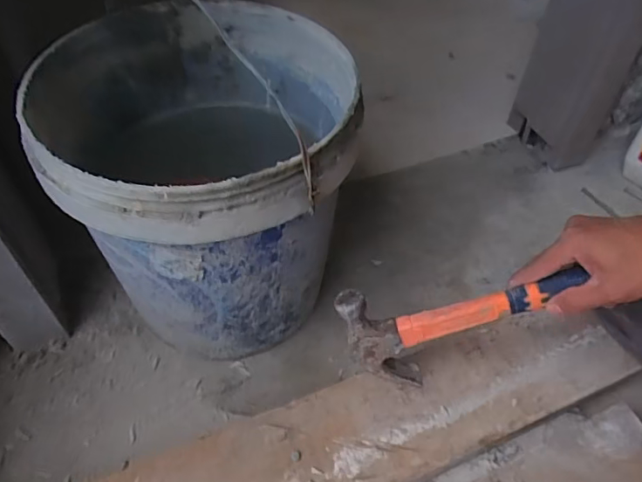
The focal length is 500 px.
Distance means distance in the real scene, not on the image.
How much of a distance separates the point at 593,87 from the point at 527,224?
22.3cm

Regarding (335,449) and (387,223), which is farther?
(387,223)

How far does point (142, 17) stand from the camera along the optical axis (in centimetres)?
52.6

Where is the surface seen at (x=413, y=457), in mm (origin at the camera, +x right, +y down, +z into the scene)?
(92, 214, 496)

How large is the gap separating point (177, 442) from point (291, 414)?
0.14 meters

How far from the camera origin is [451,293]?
2.290ft

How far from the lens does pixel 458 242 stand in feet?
2.52

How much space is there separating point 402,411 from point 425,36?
3.479 ft

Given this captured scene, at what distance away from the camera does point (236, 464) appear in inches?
19.21

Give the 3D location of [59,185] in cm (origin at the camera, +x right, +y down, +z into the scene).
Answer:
(-20.1, -4.3, 38.5)

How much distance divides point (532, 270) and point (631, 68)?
1.664 feet

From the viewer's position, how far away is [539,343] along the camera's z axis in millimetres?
581

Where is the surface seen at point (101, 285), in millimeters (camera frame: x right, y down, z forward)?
(-292, 60, 669)

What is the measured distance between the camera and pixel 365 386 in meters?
0.54

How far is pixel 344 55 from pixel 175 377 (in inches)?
16.36

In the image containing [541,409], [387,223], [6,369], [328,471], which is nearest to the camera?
[328,471]

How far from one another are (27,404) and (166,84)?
1.303ft

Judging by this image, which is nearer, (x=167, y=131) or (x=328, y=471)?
(x=328, y=471)

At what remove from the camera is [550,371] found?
56.2cm

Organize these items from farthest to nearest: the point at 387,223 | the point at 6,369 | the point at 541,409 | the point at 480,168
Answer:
the point at 480,168, the point at 387,223, the point at 6,369, the point at 541,409

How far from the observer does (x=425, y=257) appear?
74.4cm

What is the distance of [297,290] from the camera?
1.840 ft

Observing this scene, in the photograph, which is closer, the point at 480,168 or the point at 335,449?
the point at 335,449
